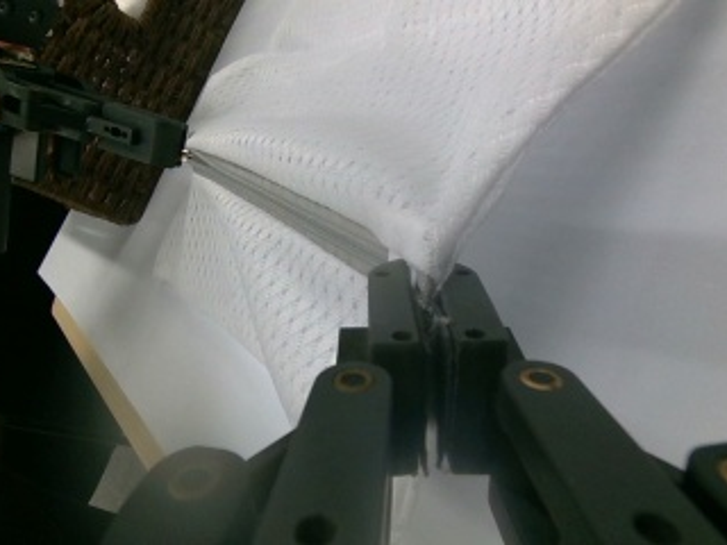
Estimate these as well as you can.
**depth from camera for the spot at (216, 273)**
About 27.5 centimeters.

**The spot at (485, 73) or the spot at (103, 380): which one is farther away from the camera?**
The spot at (103, 380).

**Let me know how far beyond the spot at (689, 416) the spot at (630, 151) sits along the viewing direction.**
About 3.2 centimeters.

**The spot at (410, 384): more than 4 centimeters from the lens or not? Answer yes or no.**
Yes.

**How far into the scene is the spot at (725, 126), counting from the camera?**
About 12.7 centimeters.

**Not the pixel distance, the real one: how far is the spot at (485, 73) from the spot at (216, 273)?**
About 17.4 centimeters.

